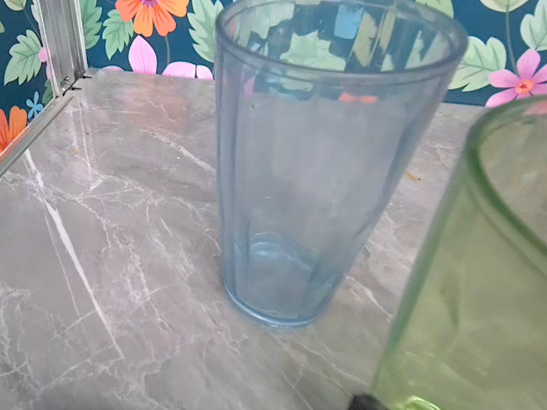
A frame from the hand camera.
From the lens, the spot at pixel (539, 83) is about 18.3 inches away.
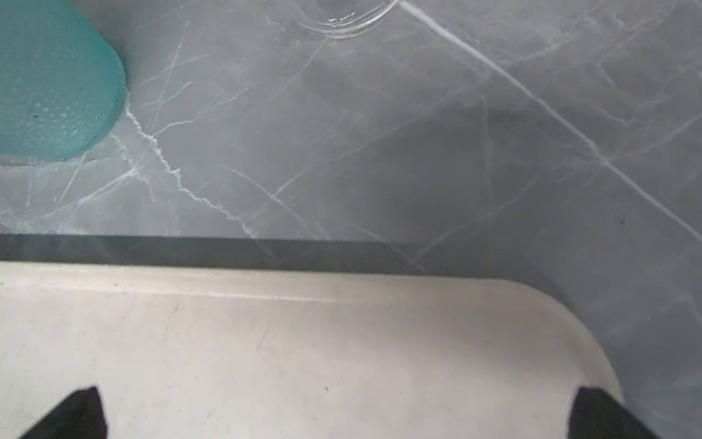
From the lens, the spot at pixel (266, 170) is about 7.7 inches away.
